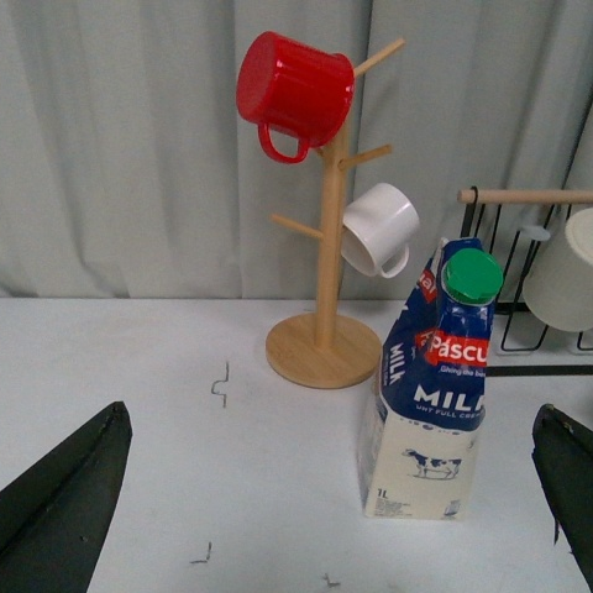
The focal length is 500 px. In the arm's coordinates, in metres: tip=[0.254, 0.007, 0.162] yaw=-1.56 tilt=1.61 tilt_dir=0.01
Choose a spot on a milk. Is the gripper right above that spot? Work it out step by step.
Milk: at (433, 394)
Spot straight below the gripper: below the picture
Gap right in the picture ~ 0.089 m
Gap up in the picture ~ 0.156 m
Picture right, in the arm's axes = (cos(yaw), sin(yaw)) = (cos(-1.56), sin(-1.56)) = (0.011, -1.000)
Picture up, in the arm's axes = (-sin(yaw), cos(yaw)) = (1.000, 0.011)
Move = gap right * picture right + gap up * picture up = 0.089 * (0.011, -1.000) + 0.156 * (1.000, 0.011) = (0.157, -0.087) m
Target = tip + move = (0.254, 0.007) + (0.157, -0.087) = (0.411, -0.080) m
Length of the move = sqrt(0.157**2 + (-0.087)**2) = 0.179 m
Lined up (within 0.02 m)? 0.179 >= 0.02, so no
